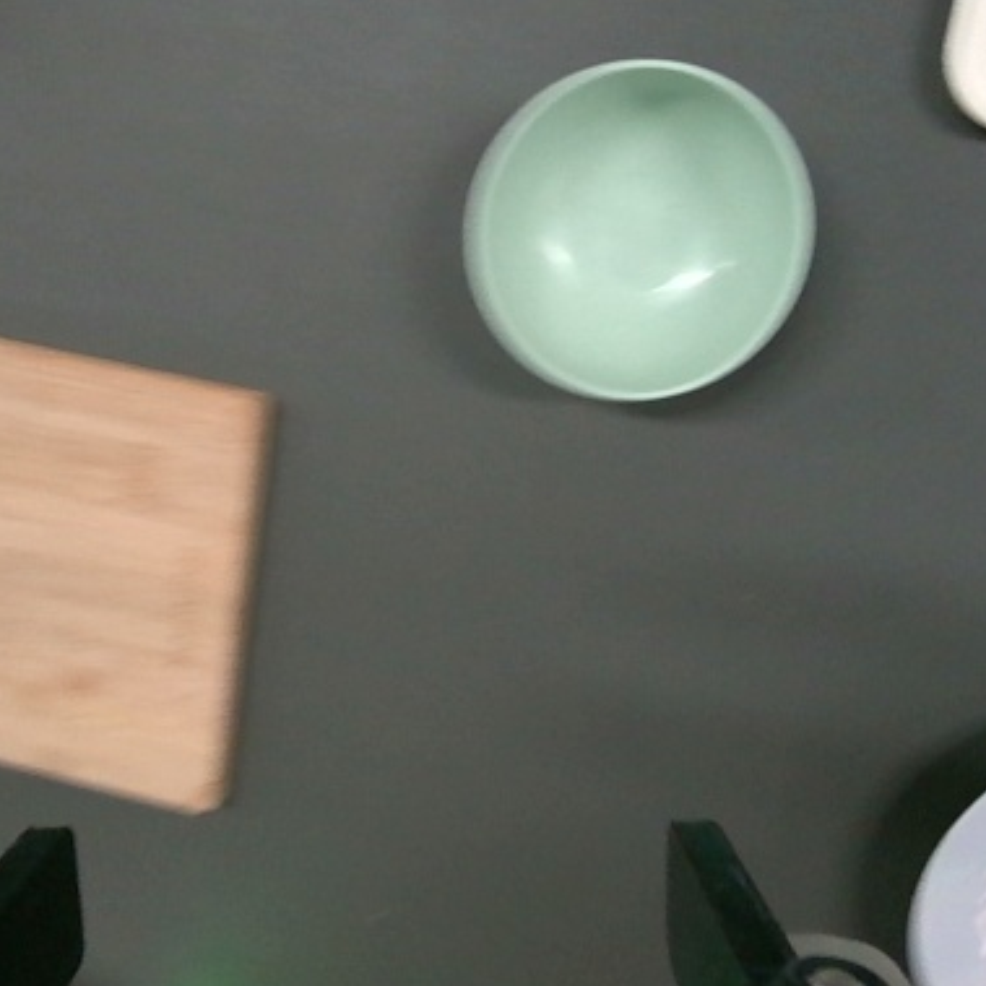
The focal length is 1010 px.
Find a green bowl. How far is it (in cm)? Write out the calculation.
Position in the image: (641, 230)
Opposite edges: (464, 231), (815, 231)
Size in pixels = 815 - 464 = 351 px
True size: about 14.2 cm
Distance from the camera = focal length * true size / size in pixels = 1010 * 14.2 / 351 = 40.9 cm
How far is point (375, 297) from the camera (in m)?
0.49
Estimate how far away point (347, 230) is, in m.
0.48
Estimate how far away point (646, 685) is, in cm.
51.2
